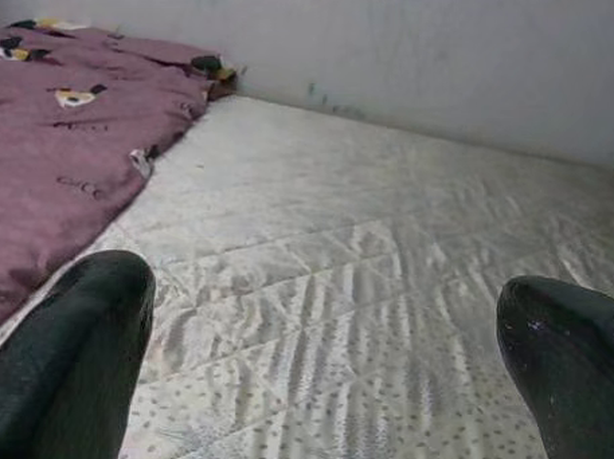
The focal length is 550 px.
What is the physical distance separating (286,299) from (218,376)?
169 millimetres

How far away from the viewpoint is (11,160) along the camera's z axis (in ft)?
2.845

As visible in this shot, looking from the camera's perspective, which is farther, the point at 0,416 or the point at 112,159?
the point at 112,159

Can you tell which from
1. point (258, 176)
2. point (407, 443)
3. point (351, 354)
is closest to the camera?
point (407, 443)

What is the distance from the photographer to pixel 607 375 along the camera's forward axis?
0.228ft

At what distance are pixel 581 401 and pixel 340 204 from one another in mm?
923

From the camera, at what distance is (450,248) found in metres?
0.925

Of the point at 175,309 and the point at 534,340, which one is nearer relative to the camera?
the point at 534,340

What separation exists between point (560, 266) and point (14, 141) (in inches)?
37.67

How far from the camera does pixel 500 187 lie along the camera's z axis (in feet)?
3.995

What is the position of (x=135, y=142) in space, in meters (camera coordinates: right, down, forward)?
(-0.312, -0.156, 0.994)

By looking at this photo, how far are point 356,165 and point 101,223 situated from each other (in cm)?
57.6

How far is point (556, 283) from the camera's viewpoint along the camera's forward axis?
9.3 centimetres

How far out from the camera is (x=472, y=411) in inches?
23.69

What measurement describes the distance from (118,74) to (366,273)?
0.814m

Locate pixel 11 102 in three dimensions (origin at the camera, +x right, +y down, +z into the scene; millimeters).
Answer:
(-571, -245, 1055)

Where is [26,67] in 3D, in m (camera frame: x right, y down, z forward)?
(-0.623, -0.358, 1.215)

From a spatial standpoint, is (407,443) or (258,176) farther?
(258,176)

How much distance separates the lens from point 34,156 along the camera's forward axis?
88.8cm

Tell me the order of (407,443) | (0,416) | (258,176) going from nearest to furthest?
(0,416) → (407,443) → (258,176)

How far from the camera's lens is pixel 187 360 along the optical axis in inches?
23.15

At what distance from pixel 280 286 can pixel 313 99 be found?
2.728 feet

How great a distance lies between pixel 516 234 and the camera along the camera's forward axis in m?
1.026
